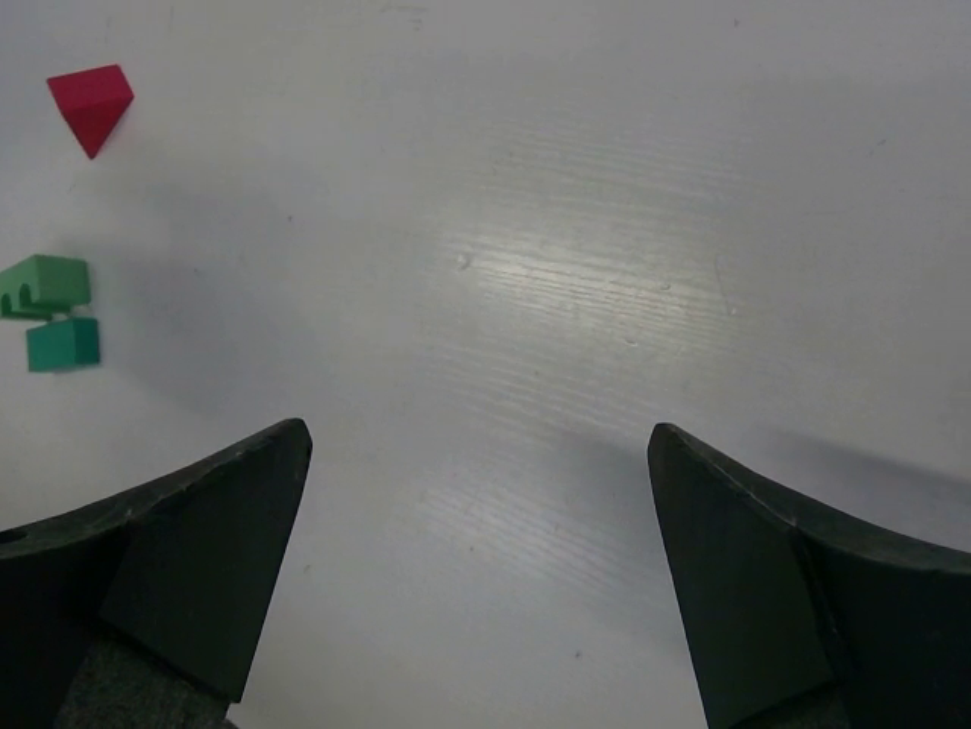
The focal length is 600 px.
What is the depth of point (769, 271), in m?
0.202
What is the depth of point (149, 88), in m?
0.360
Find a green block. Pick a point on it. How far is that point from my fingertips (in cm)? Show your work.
Where the fingertips would meet: pixel (475, 436), depth ≈ 14.9 cm
Green block: pixel (58, 345), depth ≈ 38.1 cm
Forward = object depth - fingertip depth = 38.1 - 14.9 = 23.2 cm
Right of the fingertips ≈ -28.0 cm
Down from the fingertips ≈ -2.8 cm
Straight-line distance = √(forward² + right² + down²) = √(23.2² + (-28.0)² + (-2.8)²) = 36.5 cm
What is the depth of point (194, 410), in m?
0.341
